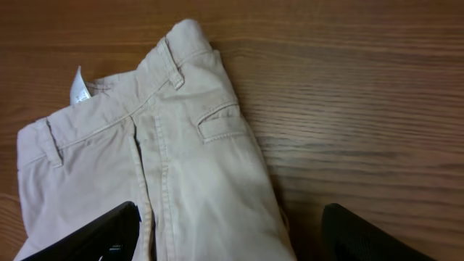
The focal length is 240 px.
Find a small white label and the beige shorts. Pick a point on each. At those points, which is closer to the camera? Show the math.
Small white label: pixel (80, 95), depth ≈ 25.6 cm
Beige shorts: pixel (150, 145), depth ≈ 22.1 cm
Compare the depths: 22.1 < 25.6
Answer: beige shorts
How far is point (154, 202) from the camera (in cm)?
20.8
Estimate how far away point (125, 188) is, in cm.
22.5
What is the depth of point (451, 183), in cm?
18.5
